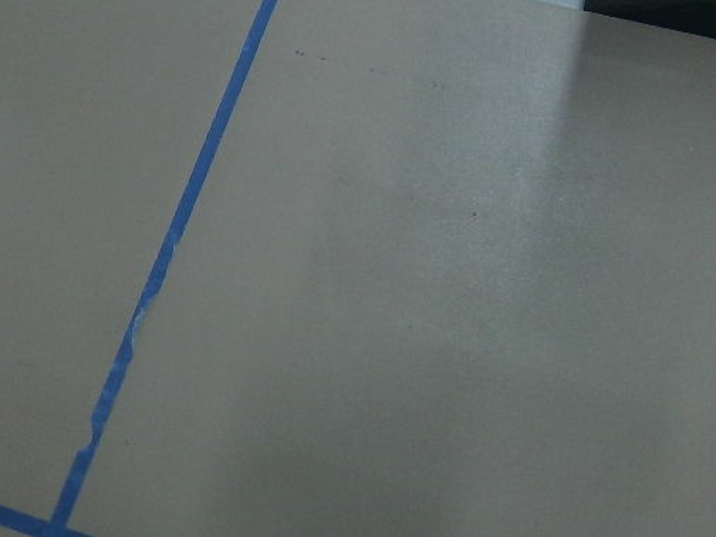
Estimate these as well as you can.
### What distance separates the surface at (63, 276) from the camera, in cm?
Roughly 41.3 cm.

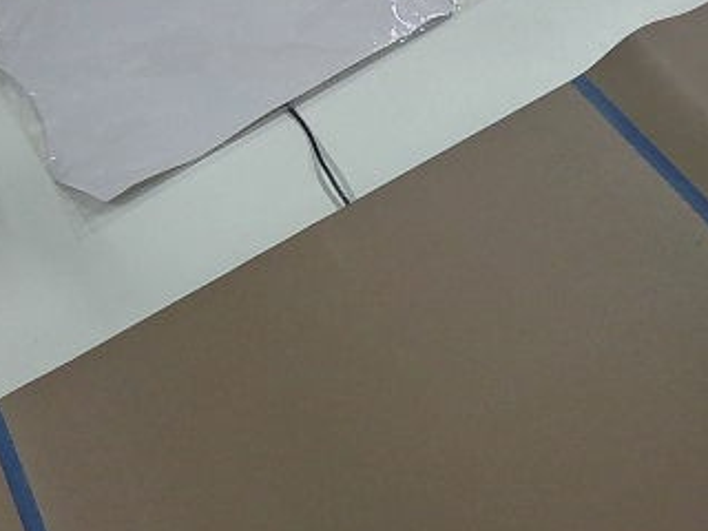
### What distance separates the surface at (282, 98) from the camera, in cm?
Roughly 81.8 cm.

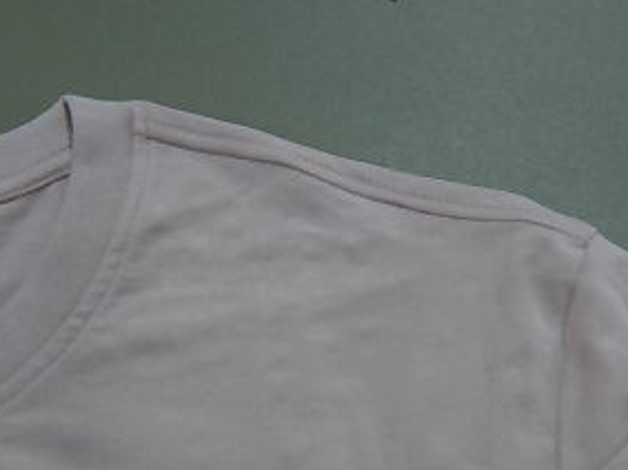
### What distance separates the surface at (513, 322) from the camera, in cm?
Roughly 26.1 cm.

